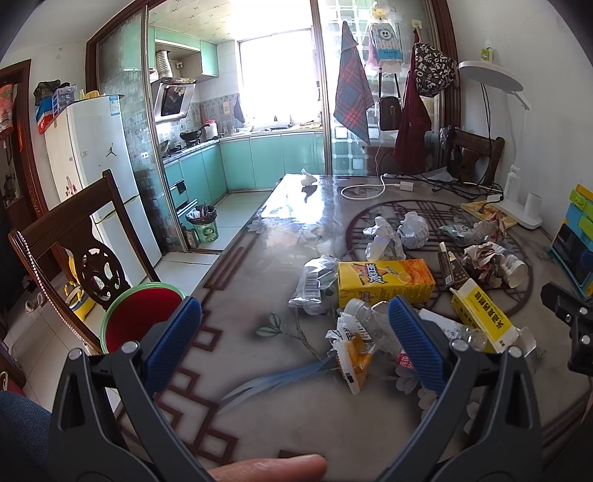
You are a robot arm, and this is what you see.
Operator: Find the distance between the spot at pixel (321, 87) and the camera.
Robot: about 42.2 in
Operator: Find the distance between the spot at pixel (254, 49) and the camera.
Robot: about 98.6 in
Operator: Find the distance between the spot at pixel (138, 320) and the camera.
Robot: about 18.0 in
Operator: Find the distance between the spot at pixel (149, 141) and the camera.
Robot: about 54.8 in
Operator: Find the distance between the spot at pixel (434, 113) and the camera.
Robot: about 40.4 in
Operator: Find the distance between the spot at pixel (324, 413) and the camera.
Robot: about 6.8 in
